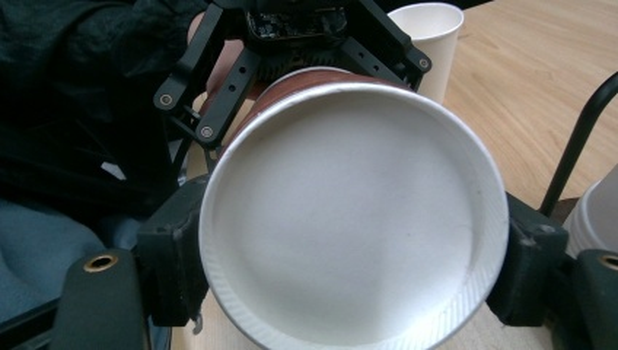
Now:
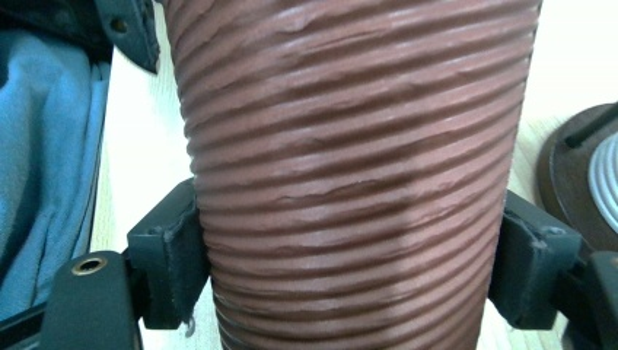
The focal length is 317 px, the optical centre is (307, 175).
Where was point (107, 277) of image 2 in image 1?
on the gripper
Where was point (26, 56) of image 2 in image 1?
[128, 232]
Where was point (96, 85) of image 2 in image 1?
hidden
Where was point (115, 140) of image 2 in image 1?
hidden
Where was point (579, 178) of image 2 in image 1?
hidden
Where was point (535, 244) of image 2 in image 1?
moved
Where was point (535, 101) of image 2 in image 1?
hidden
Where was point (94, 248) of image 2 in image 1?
out of view
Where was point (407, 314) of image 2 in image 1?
out of view
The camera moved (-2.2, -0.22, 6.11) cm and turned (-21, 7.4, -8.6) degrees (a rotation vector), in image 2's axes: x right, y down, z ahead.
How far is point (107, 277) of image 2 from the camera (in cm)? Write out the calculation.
Match in image 1: it moves with the camera, so can't triangulate
Depth ≈ 5.9 cm
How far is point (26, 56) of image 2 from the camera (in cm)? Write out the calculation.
Match in image 1: (128, 232)
Lens distortion: small
Without the rotation = (128, 232) rotated by (21, -7.4, 8.6) degrees = (67, 81)
Parallax in x = 67 - 26 = 41 px
Pixels from centre = 67 - 307 = -240 px
Depth = (focal length * move right - pixels from centre * move ahead) / parallax = (317 * (-2.2) - (-240) * 6.11) / 41 = (-697.4 - (-1466.4)) / 41 = 769 / 41 = 18.8 cm
